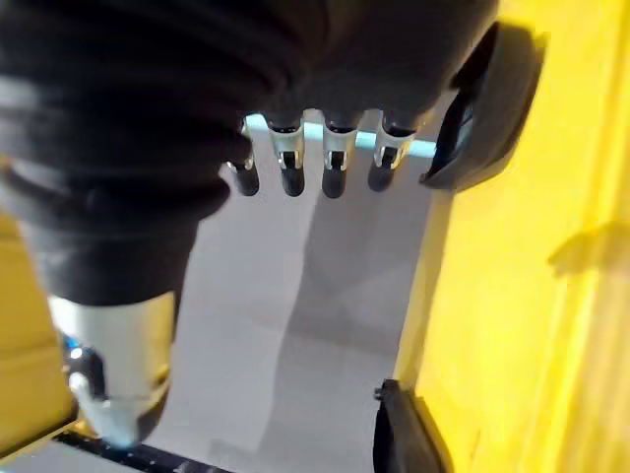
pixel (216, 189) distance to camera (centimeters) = 7
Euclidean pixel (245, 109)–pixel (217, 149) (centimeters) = 1
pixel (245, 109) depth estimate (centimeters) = 6
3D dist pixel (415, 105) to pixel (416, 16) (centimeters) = 4
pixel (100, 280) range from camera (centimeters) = 7
